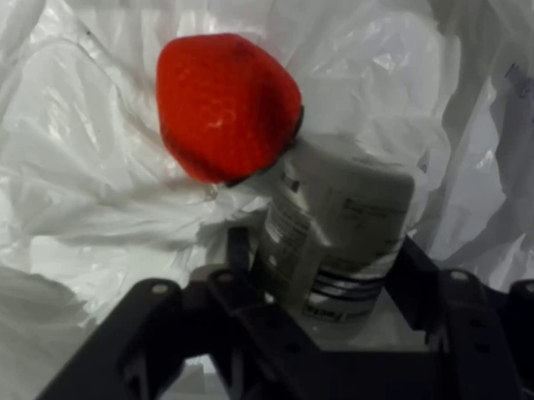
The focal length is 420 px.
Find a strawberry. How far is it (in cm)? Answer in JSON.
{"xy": [227, 90], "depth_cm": 12.0}
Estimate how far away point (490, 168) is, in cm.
15.8
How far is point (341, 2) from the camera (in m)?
0.142
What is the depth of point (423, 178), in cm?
14.4
